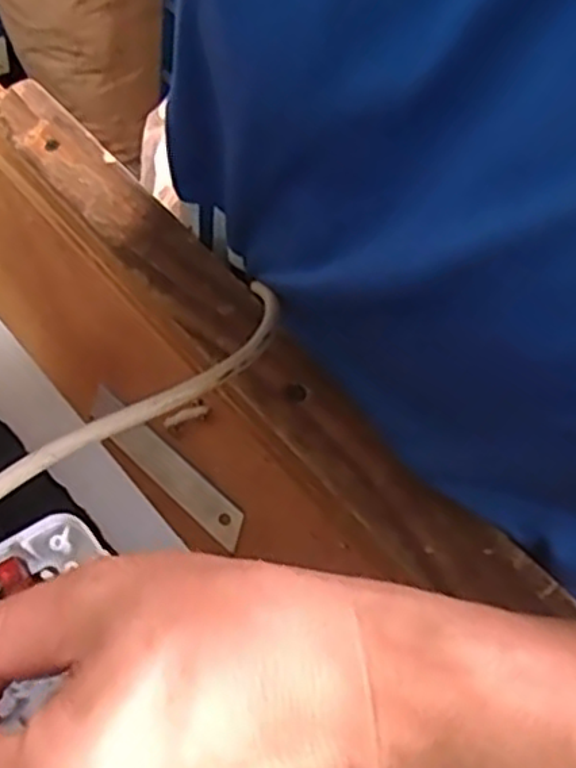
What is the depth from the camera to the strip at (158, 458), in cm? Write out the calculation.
Opposite edges: (94, 401), (240, 536)
Actual size across the view ≈ 9.1 cm
Apparent size = sqrt((240 - 94)^2 + (536 - 401)^2) = 199 px
Focal length ≈ 810 px
Distance = focal length * actual size / apparent size = 810 * 9.1 / 199 = 37.0 cm
